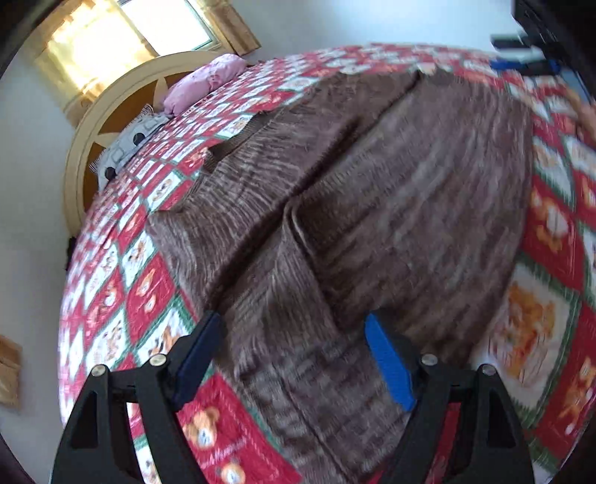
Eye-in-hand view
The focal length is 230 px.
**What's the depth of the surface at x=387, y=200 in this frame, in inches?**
It's about 5.9 inches away.

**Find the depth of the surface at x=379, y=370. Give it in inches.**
That's 3.8 inches.

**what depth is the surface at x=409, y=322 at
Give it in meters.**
It's roughly 0.104 meters from the lens.

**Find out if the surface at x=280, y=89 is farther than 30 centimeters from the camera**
Yes

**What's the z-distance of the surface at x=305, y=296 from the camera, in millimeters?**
125 millimeters from the camera.

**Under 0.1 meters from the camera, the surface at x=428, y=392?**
Yes

